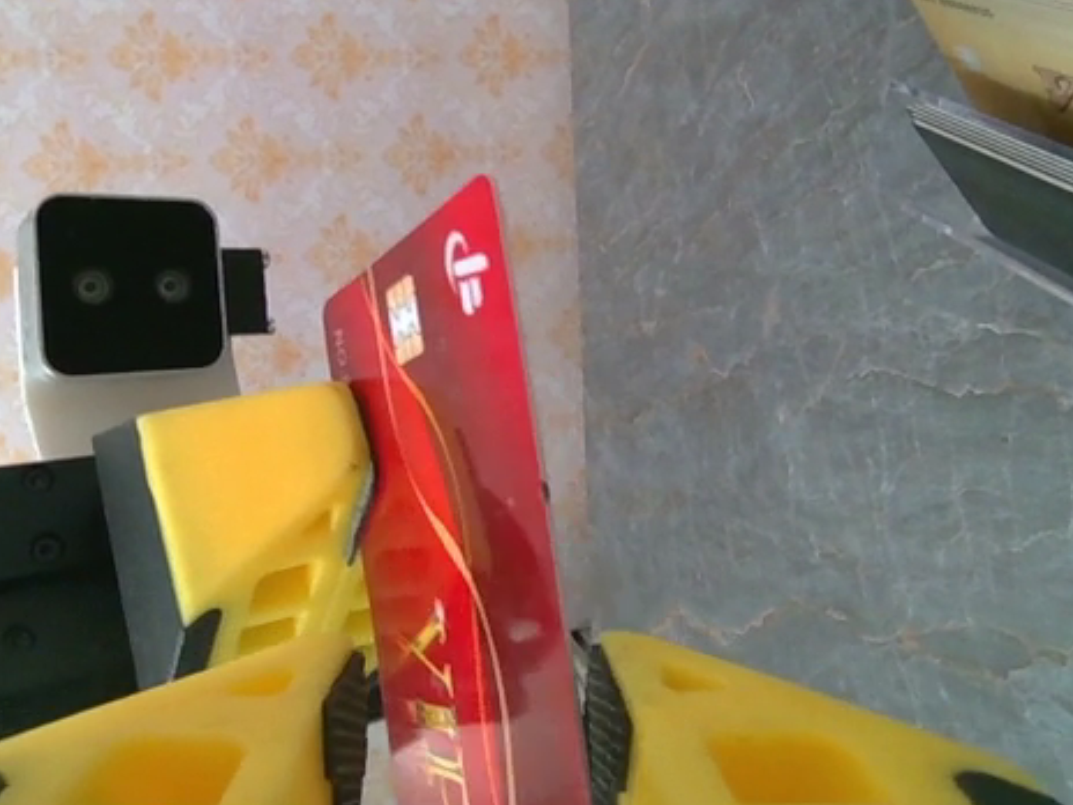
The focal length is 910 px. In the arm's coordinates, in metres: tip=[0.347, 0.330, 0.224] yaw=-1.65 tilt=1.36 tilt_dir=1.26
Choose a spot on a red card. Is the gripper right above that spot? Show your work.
Red card: pixel (424, 329)
Going straight down, the gripper lands at: (560, 661)
Offset right in the image ≈ -0.032 m
Offset up in the image ≈ 0.029 m
Image right, in the arm's axes = (cos(yaw), sin(yaw)) = (cos(-1.65), sin(-1.65)) = (-0.079, -0.997)
Image up, in the arm's axes = (-sin(yaw), cos(yaw)) = (0.997, -0.079)
Move = offset right × image right + offset up × image up = -0.032 × (-0.079, -0.997) + 0.029 × (0.997, -0.079) = (0.031, 0.030) m
New position = tip + move = (0.347, 0.330) + (0.031, 0.030) = (0.378, 0.360) m
Length of the move = √(0.031² + 0.030²) = 0.043 m
Lined up (within 0.02 m)? 0.043 ≥ 0.02, so no
